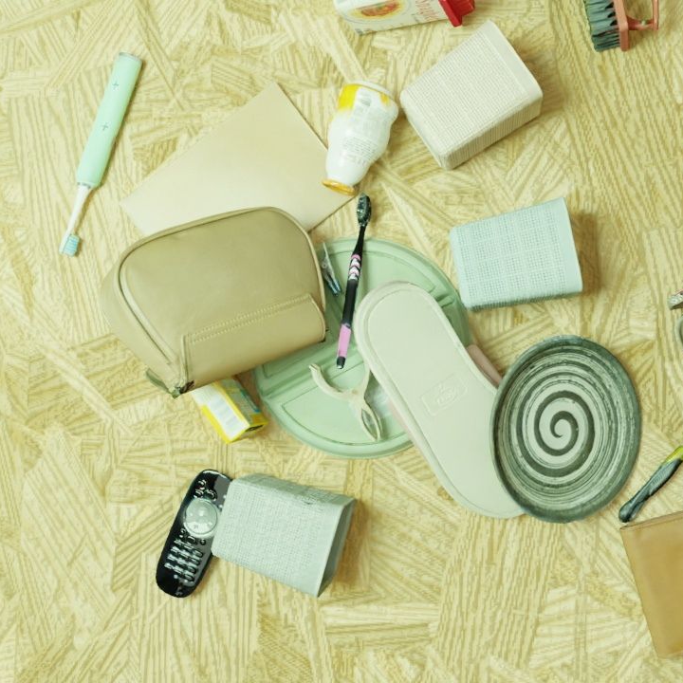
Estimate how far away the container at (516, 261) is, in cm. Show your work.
Endpoints: (455, 269), (575, 244)
Real size ≈ 11.9 cm
Apparent size = √((575 - 455)² + (269 - 244)²) = 123 px
Focal length ≈ 870 px
Distance = focal length · real size / apparent size = 870 · 11.9 / 123 = 84.2 cm
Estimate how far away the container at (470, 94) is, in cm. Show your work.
Endpoints: (418, 134), (522, 60)
Real size ≈ 12.5 cm
Apparent size = √((522 - 418)² + (134 - 60)²) = 128 px
Distance = focal length · real size / apparent size = 870 · 12.5 / 128 = 85.0 cm
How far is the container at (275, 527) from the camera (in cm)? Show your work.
Endpoints: (220, 514), (342, 549)
Real size ≈ 12.5 cm
Apparent size = √((342 - 220)² + (549 - 514)²) = 127 px
Distance = focal length · real size / apparent size = 870 · 12.5 / 127 = 85.6 cm
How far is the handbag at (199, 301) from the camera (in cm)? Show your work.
Endpoints: (110, 327), (316, 256)
Real size ≈ 20.2 cm
Apparent size = √((316 - 110)² + (327 - 256)²) = 218 px
Distance = focal length · real size / apparent size = 870 · 20.2 / 218 = 80.6 cm
